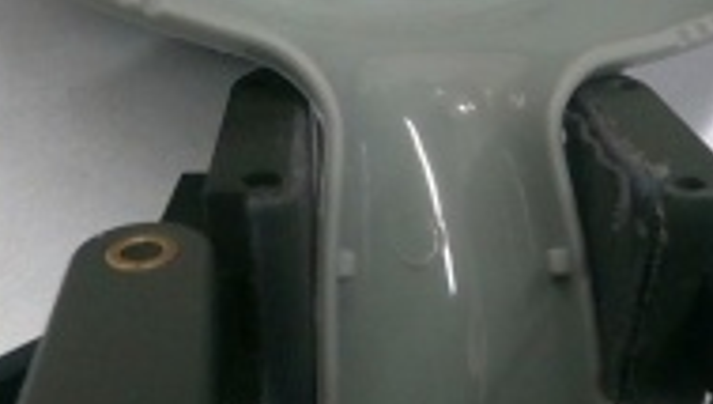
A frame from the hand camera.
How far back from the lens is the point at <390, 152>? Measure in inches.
approx. 3.8 inches

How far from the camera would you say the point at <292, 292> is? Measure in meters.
approx. 0.083 meters

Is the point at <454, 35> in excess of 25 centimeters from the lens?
no

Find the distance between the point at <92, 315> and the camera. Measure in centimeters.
approx. 6.9 centimeters

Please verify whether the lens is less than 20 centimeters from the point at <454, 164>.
yes

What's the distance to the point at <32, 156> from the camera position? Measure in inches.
approx. 4.6 inches

